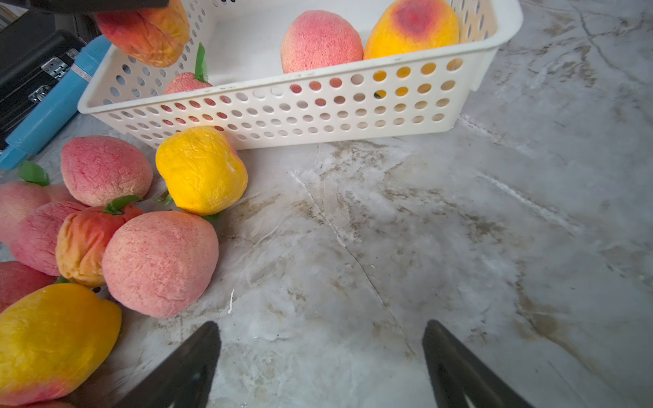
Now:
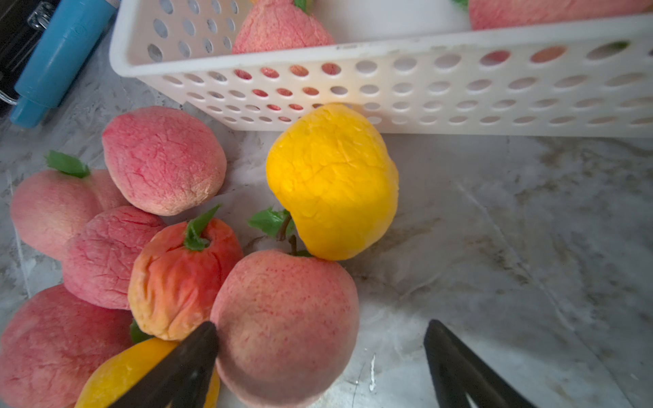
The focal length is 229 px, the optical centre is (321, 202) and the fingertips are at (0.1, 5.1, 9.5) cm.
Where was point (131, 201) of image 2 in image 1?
[74, 194]
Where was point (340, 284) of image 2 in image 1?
[194, 221]
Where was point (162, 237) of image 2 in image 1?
[88, 208]
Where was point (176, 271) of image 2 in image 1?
[90, 221]
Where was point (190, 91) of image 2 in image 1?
[127, 124]
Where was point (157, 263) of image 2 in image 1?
[79, 216]
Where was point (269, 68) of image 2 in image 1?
[167, 104]
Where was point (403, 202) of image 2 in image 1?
[261, 187]
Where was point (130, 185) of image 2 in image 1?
[74, 180]
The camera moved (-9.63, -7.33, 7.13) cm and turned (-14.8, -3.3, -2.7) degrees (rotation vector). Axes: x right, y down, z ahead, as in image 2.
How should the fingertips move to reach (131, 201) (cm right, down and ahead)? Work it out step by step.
In image 1: (74, 194)
Lens distortion: small
With the camera's turn undone = (74, 194) rotated by (14.8, 3.3, 2.7) degrees = (92, 124)
Shift in y = 124 - 201 = -77 px
Pixels from centre = 124 - 202 = -78 px
Depth = (focal length * move down - pixels from centre * move ahead) / shift = (229 * (-7.33) - (-78) * 7.13) / (-77) = (-1678.57 - (-556.14)) / (-77) = -1122.43 / (-77) = 14.6 cm
Right of the camera = (x - centre x) * depth / focal length = (131 - 321) * 14.6 / 229 = -12.1 cm
Down from the camera = (y - centre y) * depth / focal length = (201 - 202) * 14.6 / 229 = -0.1 cm
From the fingertips = (right, down, depth) - fingertips = (-12.1, -0.1, 14.6) - (0.1, 5.1, 9.5) = (-12.2, -5.2, 5.1) cm
Between the fingers? no
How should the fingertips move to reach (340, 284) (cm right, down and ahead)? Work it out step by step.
In image 1: (194, 221)
Lens distortion: small
With the camera's turn undone = (194, 221) rotated by (14.8, 3.3, 2.7) degrees = (210, 156)
Shift in x = 210 - 340 = -130 px
Pixels from centre = 210 - 321 = -111 px
Depth = (focal length * move right - pixels from centre * move ahead) / shift = (229 * (-9.63) - (-111) * 7.13) / (-130) = (-2205.27 - (-791.43)) / (-130) = -1413.84 / (-130) = 10.9 cm
Right of the camera: about 0.9 cm
Down from the camera: about 3.6 cm
From the fingertips = (right, down, depth) - fingertips = (0.9, 3.6, 10.9) - (0.1, 5.1, 9.5) = (0.8, -1.5, 1.4) cm
Between the fingers? no
